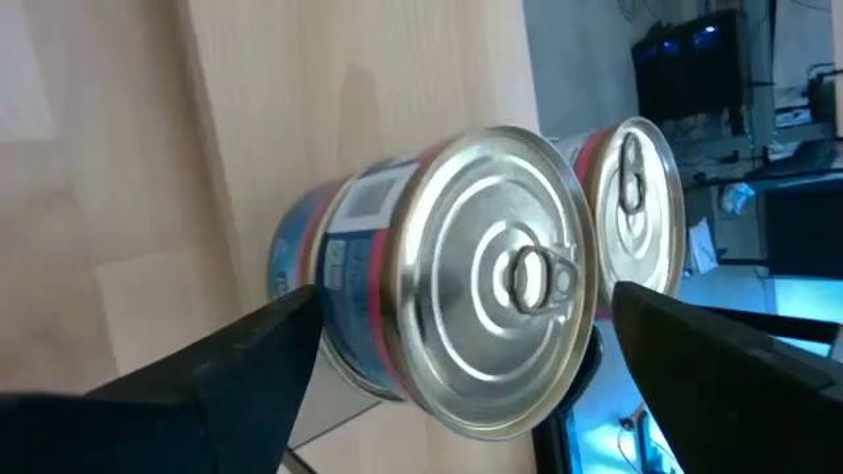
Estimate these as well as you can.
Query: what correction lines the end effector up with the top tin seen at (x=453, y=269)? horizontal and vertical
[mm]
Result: left by 2mm, up by 11mm
